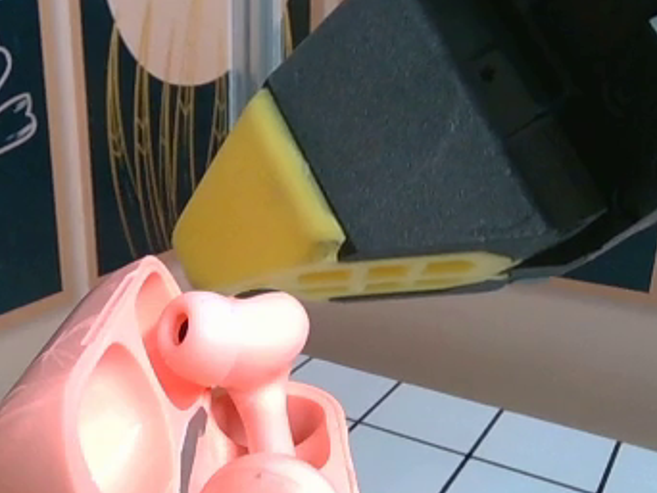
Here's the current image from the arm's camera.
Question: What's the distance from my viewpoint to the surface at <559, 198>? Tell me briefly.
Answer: Somewhere near 0.138 m.

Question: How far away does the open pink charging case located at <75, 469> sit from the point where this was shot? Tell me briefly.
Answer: 0.064 m or so.

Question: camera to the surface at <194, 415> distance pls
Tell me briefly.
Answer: It's about 0.088 m away.

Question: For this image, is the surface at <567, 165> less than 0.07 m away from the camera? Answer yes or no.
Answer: no

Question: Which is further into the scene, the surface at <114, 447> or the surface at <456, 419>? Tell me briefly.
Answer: The surface at <456, 419> is deeper.

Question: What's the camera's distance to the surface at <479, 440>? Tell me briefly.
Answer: 0.655 m, roughly.

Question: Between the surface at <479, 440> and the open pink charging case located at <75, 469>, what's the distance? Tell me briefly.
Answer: About 0.627 m, straight-line.

